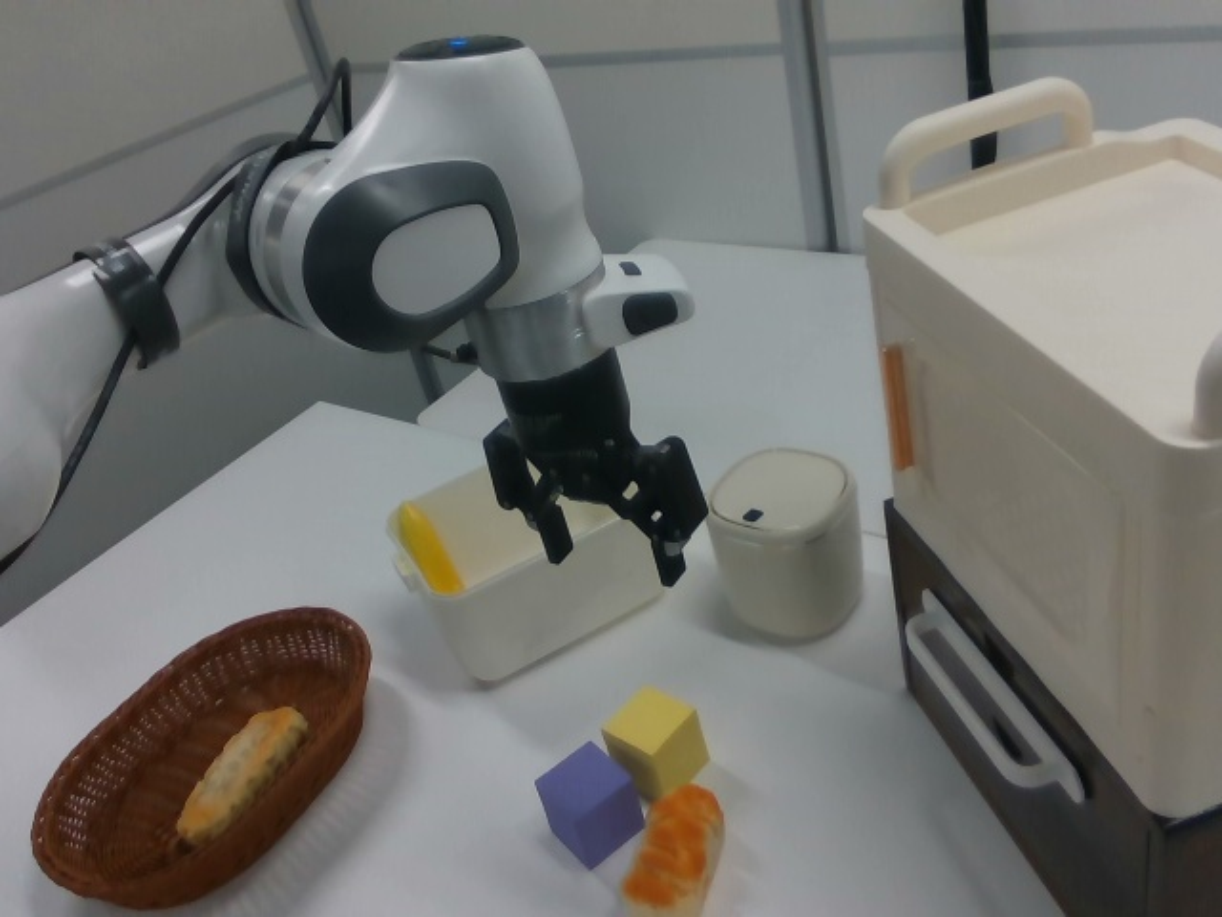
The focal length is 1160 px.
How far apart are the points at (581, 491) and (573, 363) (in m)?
0.11
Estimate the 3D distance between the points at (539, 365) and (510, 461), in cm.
12.2
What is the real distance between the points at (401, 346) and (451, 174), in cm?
8.9
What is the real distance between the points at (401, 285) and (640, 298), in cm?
15.1
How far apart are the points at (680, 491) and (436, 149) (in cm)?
24.9
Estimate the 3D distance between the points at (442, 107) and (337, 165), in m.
0.06
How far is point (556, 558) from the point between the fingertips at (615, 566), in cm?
4.4
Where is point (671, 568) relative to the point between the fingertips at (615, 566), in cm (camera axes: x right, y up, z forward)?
3.5, 0.2, -3.9
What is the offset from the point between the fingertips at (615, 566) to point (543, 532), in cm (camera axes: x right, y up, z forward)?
-4.9, 2.3, 0.3
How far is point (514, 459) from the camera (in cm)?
75.8
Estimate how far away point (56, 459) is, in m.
0.51
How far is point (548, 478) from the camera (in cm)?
73.1
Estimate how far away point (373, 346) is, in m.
0.58
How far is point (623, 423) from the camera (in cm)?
69.7
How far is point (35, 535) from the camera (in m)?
0.50
